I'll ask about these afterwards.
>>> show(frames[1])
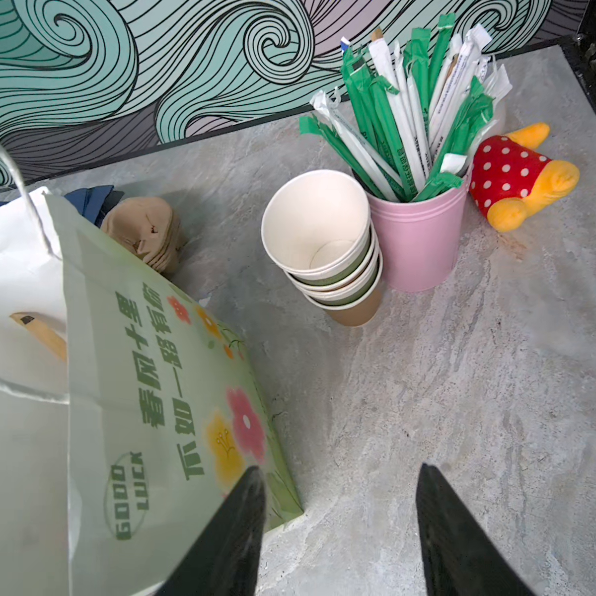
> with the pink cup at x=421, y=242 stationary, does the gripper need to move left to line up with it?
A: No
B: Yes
A
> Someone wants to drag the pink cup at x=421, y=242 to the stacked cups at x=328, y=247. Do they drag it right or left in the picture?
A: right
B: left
B
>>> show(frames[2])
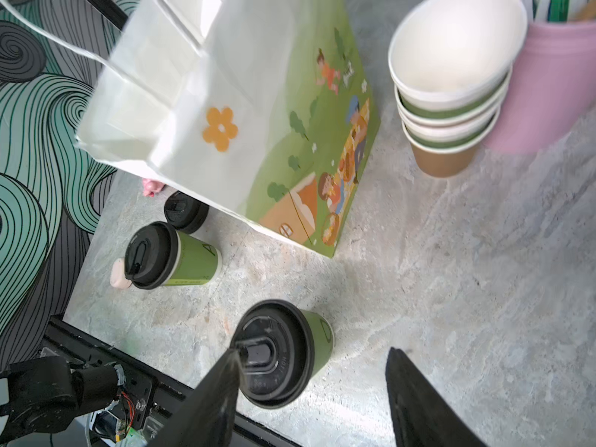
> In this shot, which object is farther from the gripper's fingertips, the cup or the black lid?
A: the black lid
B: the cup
A
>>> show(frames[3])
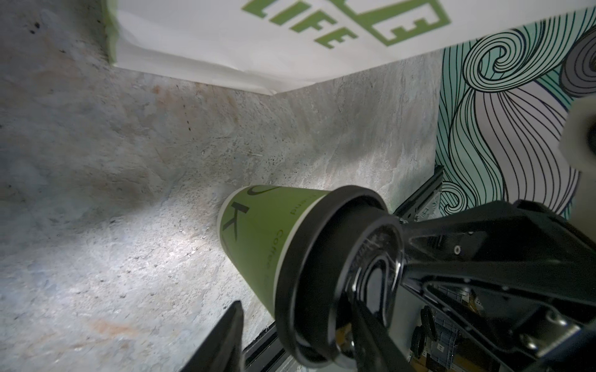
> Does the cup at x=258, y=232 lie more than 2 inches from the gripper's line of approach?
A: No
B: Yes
A
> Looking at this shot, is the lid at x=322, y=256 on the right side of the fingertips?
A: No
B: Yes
B
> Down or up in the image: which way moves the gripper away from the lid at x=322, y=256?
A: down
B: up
A
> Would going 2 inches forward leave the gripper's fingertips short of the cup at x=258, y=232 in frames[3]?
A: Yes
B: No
B
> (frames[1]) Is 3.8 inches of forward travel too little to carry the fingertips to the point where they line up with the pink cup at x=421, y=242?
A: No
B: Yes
B
